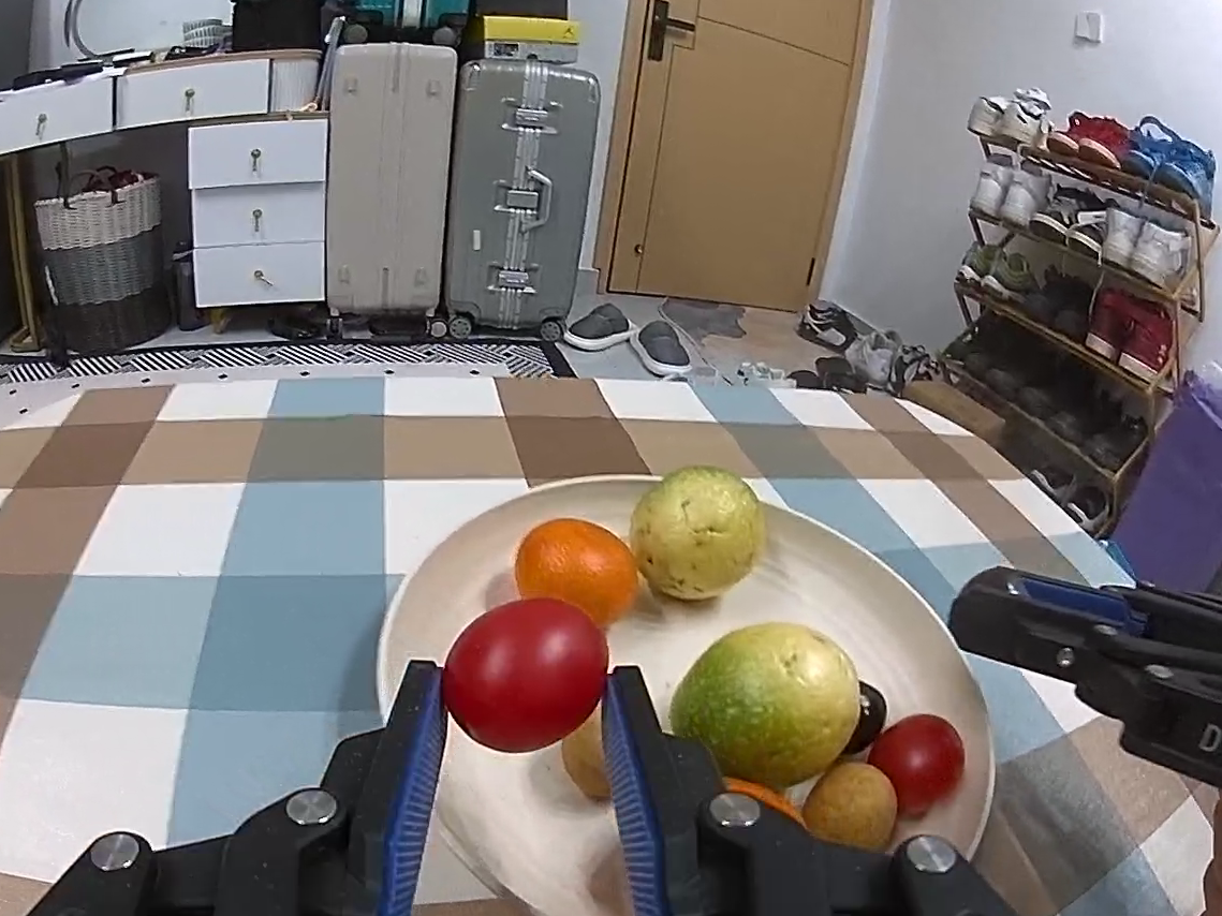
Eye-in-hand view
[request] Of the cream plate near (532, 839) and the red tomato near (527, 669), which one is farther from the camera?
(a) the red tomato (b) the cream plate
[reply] (b)
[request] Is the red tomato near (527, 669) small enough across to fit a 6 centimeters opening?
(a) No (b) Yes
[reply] (b)
